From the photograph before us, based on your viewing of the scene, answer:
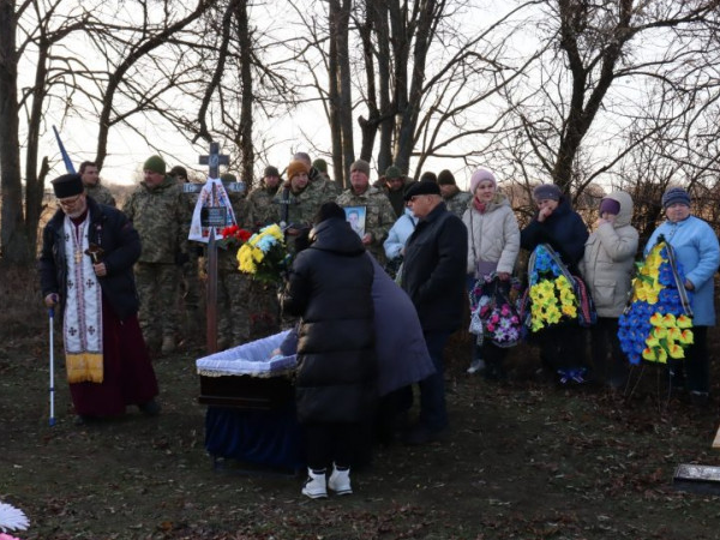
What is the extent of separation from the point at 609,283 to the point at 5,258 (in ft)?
34.8

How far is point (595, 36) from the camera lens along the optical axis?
11.2 metres

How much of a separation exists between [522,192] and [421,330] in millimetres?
5196

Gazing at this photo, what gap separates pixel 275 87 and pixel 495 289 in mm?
6960

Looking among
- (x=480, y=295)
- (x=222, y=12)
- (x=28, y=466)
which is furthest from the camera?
(x=222, y=12)

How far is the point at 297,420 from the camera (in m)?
6.64

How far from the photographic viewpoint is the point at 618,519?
5904mm

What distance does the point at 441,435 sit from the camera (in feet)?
25.1

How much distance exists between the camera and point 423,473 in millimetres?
6845

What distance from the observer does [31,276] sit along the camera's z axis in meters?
15.0

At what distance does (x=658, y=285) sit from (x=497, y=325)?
5.17 ft

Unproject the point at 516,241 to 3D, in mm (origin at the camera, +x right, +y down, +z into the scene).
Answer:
(1415, -255, 8916)

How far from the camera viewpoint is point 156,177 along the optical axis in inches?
427

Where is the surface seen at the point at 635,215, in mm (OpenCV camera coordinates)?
(2863, -568, 10225)

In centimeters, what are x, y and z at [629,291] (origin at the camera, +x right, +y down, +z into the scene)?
(239, 19, 871)

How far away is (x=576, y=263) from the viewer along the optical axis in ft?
29.3

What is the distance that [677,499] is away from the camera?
626 cm

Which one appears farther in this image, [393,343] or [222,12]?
[222,12]

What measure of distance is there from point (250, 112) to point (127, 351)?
7570mm

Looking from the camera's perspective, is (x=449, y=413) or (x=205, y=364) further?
(x=449, y=413)

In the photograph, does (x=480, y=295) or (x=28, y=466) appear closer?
(x=28, y=466)

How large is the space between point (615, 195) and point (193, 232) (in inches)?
167

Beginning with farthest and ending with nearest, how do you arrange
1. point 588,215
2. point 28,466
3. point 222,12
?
point 222,12 → point 588,215 → point 28,466
